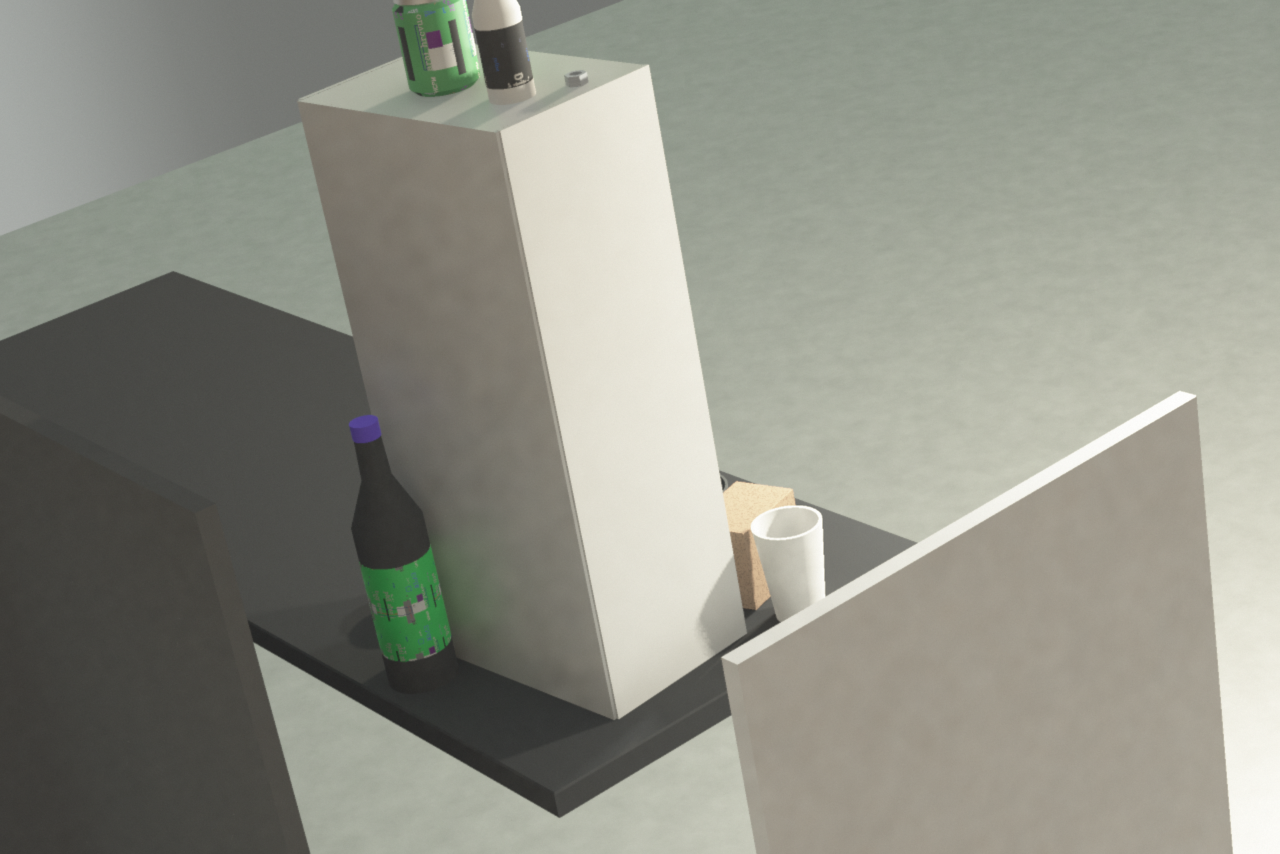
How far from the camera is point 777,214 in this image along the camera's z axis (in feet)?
19.490

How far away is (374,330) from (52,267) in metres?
4.303

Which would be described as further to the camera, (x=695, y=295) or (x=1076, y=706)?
(x=695, y=295)

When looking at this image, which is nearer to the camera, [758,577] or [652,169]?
[652,169]

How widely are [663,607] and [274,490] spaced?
805mm

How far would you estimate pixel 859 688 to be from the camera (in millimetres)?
2046

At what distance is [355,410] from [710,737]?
2.959 ft

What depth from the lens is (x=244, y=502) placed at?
3050mm

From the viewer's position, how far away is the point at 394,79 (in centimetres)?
238.6

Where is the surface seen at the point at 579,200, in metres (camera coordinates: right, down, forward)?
(-0.056, -0.211, 2.250)

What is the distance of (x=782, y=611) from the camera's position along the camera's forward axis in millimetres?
2531

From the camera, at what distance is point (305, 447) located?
317.6 cm

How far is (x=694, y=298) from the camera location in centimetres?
552.6

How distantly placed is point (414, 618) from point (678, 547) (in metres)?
0.291

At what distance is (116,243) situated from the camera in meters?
6.622

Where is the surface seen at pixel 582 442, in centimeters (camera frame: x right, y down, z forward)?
(-5.5, 1.5, 231.2)

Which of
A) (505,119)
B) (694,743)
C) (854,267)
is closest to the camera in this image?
(505,119)
